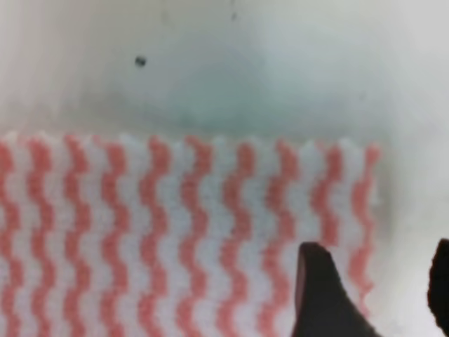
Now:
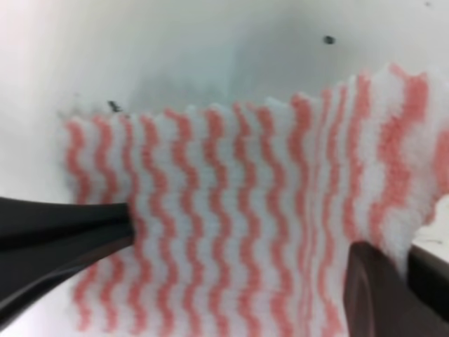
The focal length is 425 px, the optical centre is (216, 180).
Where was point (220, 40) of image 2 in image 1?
[52, 75]
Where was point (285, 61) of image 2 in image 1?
[128, 93]
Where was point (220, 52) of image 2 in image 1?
[54, 88]
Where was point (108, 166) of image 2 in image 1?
out of view
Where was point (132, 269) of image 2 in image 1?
out of view
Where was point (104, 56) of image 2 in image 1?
out of view
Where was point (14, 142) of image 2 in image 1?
out of view
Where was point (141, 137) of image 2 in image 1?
out of view
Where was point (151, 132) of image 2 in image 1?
out of view
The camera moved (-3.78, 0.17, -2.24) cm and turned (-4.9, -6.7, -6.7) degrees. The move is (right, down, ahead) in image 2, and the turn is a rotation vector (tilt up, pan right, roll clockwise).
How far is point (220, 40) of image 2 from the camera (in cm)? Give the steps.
In image 1: (52, 75)
Lens distortion: small
Corrected for the turn = (52, 75) rotated by (4.9, 6.7, 6.7) degrees = (118, 24)
Shift in x = 118 − 220 = -102 px
Pixels from centre = 118 − 216 = -98 px
Depth = (focal length × move right − pixels from centre × move ahead) / shift = (425 × (-3.78) − (-98) × (-2.24)) / (-102) = (-1606.5 − 219.52) / (-102) = -1826.02 / (-102) = 17.9 cm
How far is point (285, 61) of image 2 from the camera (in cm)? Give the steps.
In image 1: (128, 93)
Lens distortion: small
Corrected for the turn = (128, 93) rotated by (4.9, 6.7, 6.7) degrees = (190, 49)
Shift in x = 190 − 285 = -95 px
Pixels from centre = 190 − 216 = -26 px
Depth = (focal length × move right − pixels from centre × move ahead) / shift = (425 × (-3.78) − (-26) × (-2.24)) / (-95) = (-1606.5 − 58.24) / (-95) = -1664.74 / (-95) = 17.5 cm
